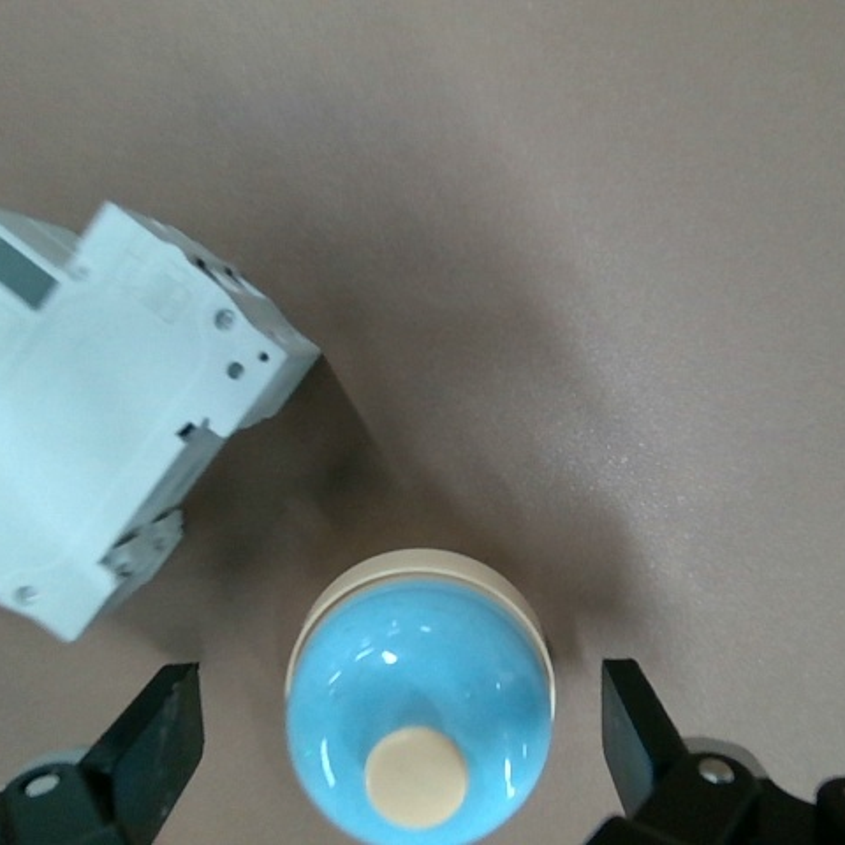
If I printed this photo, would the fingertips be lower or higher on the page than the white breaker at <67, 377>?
lower
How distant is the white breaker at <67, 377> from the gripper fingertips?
3.9in
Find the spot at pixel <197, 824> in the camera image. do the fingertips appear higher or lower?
higher
